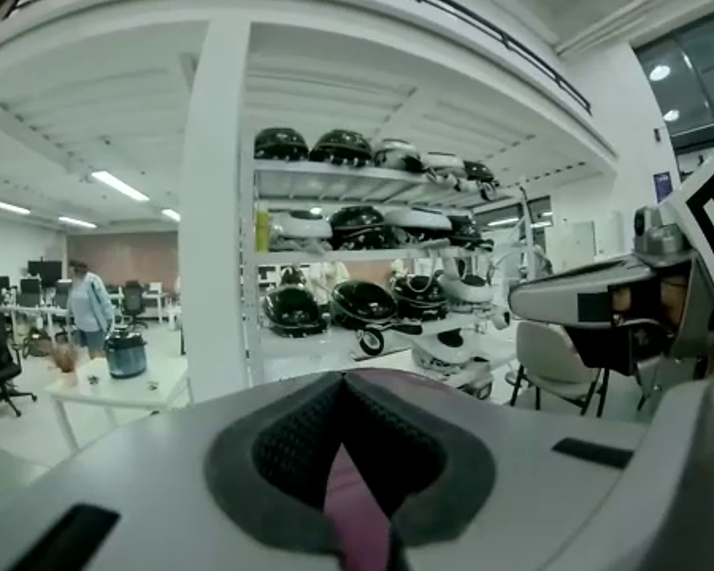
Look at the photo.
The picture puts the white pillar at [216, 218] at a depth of 0.77 m.
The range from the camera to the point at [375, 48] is 1.00 m.
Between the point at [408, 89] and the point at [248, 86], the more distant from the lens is the point at [408, 89].
